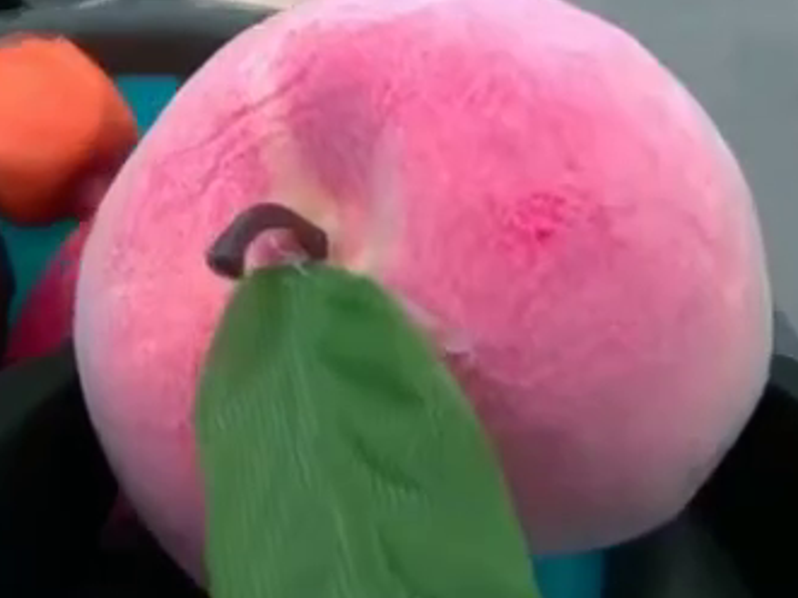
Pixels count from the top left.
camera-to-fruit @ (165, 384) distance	7.1 centimetres
